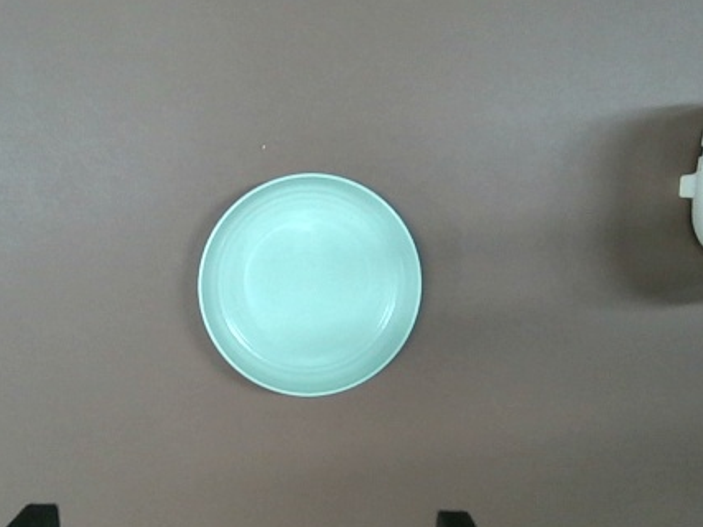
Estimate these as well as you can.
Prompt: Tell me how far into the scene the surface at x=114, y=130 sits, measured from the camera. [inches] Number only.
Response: 20.3

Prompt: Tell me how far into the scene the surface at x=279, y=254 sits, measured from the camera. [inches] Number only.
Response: 21.3

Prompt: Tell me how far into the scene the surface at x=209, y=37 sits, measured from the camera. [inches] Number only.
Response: 20.3

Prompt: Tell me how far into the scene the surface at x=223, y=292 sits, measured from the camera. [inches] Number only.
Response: 21.0

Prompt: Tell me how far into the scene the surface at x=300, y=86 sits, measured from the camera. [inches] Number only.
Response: 20.8

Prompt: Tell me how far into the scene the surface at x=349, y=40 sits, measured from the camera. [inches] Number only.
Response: 20.8

